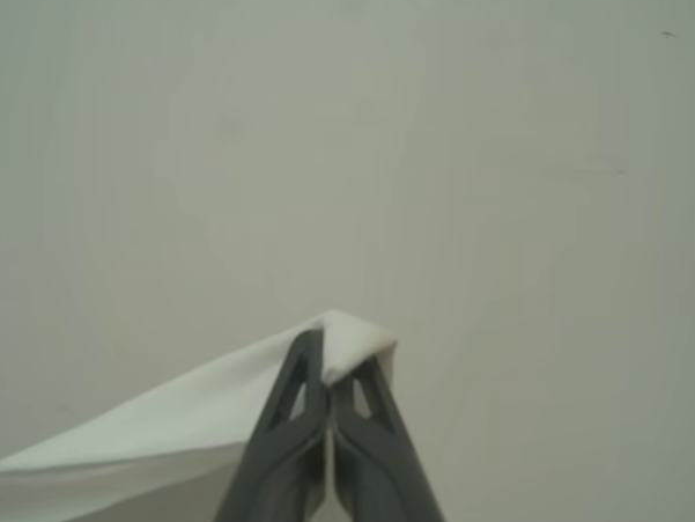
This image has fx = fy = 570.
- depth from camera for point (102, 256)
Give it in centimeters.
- I'd estimate 43.3cm.
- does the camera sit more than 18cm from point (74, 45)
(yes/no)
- yes
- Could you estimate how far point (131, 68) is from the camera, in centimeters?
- 44.1cm from the camera.
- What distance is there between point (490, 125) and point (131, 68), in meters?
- The distance is about 0.268m.
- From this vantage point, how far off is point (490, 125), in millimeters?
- Depth: 419mm.
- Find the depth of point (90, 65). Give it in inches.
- About 17.5in.
